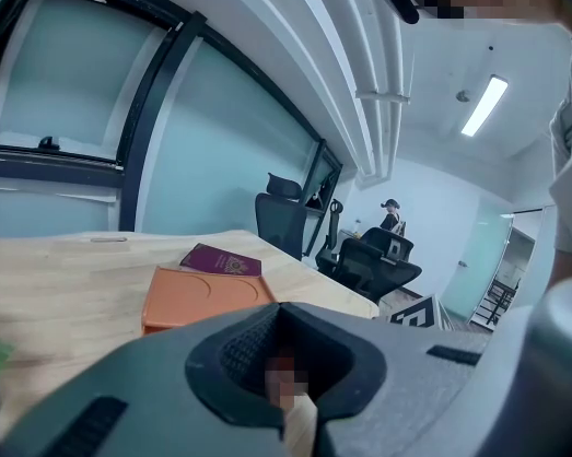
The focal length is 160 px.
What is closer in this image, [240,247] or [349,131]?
[240,247]

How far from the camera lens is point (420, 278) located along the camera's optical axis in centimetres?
281.1

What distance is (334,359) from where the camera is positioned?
5.9 cm

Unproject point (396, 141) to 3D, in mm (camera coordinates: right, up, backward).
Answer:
(1309, 1006, -1612)

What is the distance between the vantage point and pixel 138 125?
1.551ft

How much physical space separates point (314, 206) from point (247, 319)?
2.829 metres

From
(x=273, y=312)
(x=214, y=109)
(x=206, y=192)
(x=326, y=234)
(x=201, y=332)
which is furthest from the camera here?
(x=326, y=234)

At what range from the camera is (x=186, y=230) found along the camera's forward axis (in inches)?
39.96

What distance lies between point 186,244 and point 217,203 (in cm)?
64.9

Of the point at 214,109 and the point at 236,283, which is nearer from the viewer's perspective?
the point at 236,283

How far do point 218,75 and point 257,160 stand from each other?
0.683 metres

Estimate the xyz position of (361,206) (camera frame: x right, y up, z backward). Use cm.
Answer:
(161.8, 47.2, -336.8)

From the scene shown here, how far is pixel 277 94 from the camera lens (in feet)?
3.490

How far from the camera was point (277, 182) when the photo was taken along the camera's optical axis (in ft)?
3.903

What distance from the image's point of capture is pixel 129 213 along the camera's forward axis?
593 mm

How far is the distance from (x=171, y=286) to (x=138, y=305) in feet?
0.331

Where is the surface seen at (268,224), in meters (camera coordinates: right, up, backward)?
(-0.116, 0.025, -1.093)

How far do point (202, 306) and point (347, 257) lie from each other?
0.947 meters

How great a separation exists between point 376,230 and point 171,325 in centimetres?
104.9

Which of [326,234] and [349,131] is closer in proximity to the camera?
[349,131]

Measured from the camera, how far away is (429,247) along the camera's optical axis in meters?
2.755

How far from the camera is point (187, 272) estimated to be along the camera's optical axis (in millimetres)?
312

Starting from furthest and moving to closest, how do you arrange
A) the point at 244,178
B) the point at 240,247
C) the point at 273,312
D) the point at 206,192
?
the point at 244,178, the point at 206,192, the point at 240,247, the point at 273,312
